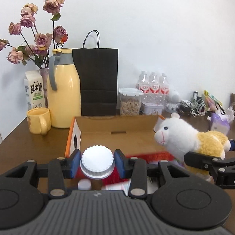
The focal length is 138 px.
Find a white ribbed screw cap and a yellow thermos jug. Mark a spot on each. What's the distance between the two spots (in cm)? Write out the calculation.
White ribbed screw cap: at (97, 157), depth: about 13.9 cm
Yellow thermos jug: at (64, 98), depth: about 49.8 cm
Difference in the image plane: about 17.0 cm
Depth difference = 49.8 - 13.9 = 35.9 cm
Distance = sqrt(difference in the image plane^2 + depth difference^2) = sqrt(17.0^2 + 35.9^2) = 39.7 cm
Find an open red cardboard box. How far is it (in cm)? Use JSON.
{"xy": [117, 135], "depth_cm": 48.9}
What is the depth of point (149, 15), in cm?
57.3
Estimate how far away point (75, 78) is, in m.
0.509
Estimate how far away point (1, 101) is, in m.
0.741
